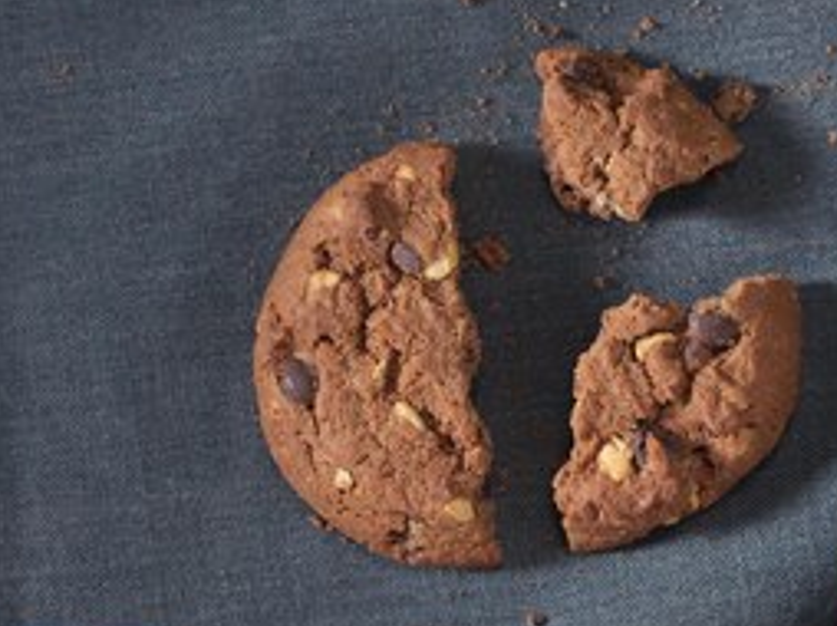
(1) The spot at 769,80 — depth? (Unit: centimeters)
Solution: 51.0 cm.
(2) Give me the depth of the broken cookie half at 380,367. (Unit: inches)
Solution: 19.6 in.
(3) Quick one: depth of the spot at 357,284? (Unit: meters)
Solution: 0.499 m.
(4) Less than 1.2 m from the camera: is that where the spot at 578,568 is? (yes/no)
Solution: Yes.
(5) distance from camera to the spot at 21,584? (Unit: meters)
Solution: 0.513 m.
